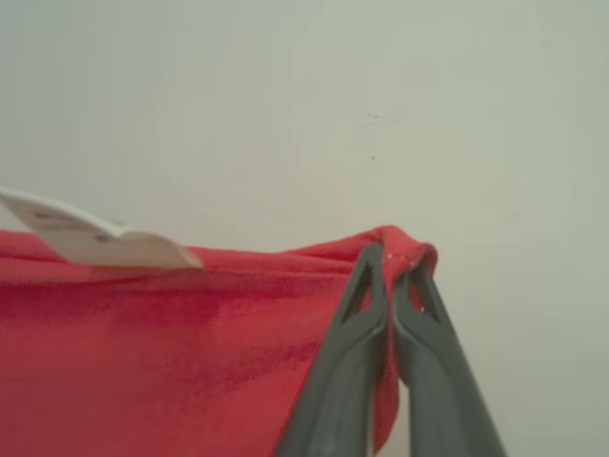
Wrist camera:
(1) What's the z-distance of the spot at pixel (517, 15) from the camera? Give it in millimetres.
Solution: 280 millimeters.
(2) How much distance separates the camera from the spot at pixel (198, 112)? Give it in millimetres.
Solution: 311 millimeters.
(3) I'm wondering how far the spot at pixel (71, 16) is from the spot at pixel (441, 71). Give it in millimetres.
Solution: 235 millimeters.
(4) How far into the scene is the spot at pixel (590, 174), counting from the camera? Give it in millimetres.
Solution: 270 millimeters.
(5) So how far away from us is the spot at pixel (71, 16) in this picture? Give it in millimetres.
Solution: 306 millimeters.
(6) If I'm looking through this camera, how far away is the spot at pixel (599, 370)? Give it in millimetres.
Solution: 267 millimeters.
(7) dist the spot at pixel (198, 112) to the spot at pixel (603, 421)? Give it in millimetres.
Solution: 354 millimeters.
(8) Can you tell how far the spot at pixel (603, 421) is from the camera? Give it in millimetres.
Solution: 266 millimeters.
